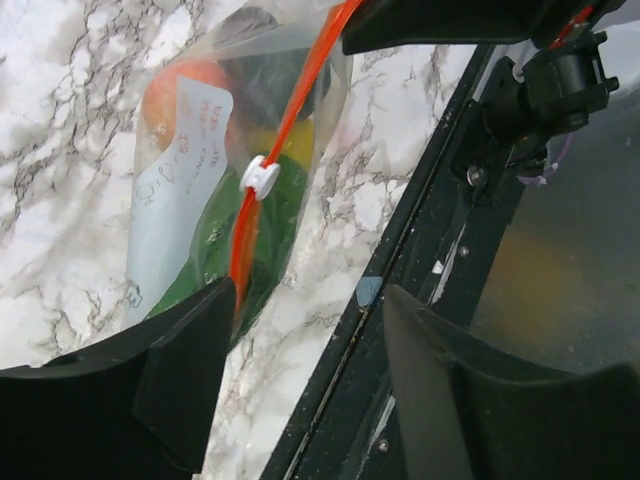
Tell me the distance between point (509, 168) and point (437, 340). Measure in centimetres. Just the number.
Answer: 49.0
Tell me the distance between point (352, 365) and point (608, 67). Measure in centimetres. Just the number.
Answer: 38.3
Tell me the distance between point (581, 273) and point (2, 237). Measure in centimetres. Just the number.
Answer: 67.2
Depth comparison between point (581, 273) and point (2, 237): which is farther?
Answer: point (581, 273)
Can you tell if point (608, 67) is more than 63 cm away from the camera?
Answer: no
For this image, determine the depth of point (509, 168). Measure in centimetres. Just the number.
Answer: 51.9
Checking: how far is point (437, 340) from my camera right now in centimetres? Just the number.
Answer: 10.0
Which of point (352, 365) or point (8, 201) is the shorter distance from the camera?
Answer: point (8, 201)
